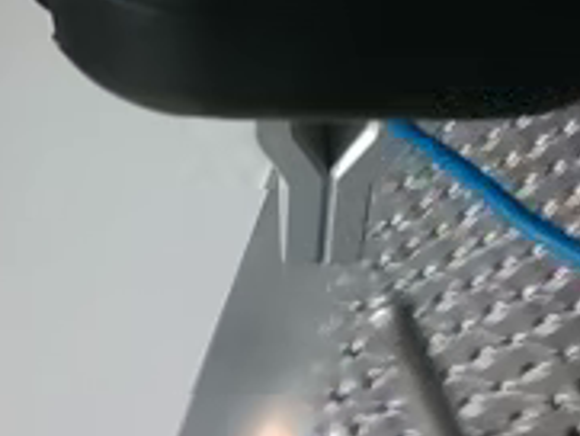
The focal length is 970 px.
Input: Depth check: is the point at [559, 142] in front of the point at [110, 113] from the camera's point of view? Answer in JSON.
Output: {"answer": true}
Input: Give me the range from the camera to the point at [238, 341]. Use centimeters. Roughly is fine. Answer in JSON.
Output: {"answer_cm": 42}
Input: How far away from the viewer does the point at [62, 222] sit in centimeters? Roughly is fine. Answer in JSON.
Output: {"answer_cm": 49}
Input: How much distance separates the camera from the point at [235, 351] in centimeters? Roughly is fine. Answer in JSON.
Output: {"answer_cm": 42}
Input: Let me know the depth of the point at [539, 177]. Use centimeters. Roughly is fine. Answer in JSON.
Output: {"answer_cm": 42}
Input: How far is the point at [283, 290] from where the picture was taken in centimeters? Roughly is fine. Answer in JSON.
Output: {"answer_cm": 43}
